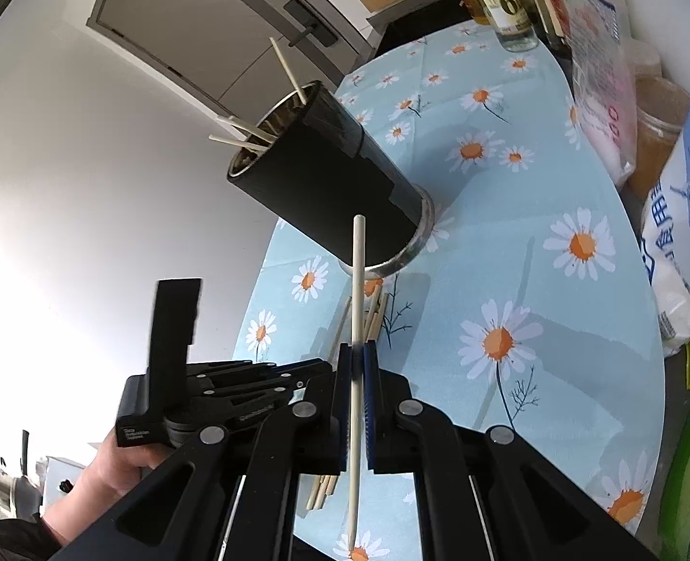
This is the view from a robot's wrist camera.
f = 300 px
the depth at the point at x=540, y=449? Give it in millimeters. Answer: 132 millimeters
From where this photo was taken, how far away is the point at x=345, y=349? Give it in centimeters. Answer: 11.5 centimeters
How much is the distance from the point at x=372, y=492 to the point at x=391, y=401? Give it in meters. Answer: 0.169 meters
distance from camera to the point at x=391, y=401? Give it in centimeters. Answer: 8.5 centimeters
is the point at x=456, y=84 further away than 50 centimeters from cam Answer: no
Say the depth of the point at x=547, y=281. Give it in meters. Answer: 0.176 meters
